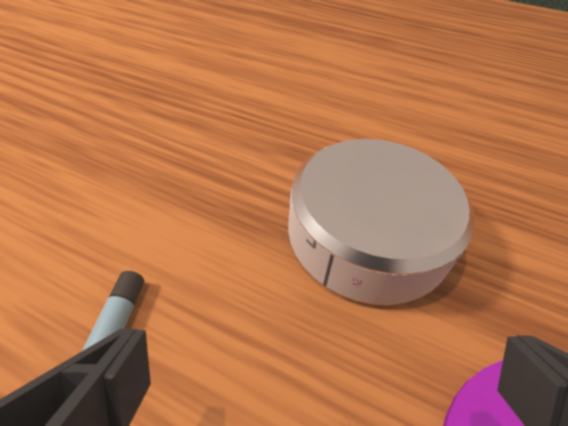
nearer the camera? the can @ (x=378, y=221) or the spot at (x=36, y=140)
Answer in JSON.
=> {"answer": "can @ (x=378, y=221)"}
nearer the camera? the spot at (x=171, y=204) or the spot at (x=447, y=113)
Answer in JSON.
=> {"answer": "spot at (x=171, y=204)"}
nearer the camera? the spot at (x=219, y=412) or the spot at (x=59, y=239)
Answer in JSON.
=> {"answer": "spot at (x=219, y=412)"}
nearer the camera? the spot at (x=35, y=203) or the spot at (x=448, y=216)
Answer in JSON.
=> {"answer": "spot at (x=448, y=216)"}
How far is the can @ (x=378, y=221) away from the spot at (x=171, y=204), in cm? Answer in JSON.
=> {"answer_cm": 11}
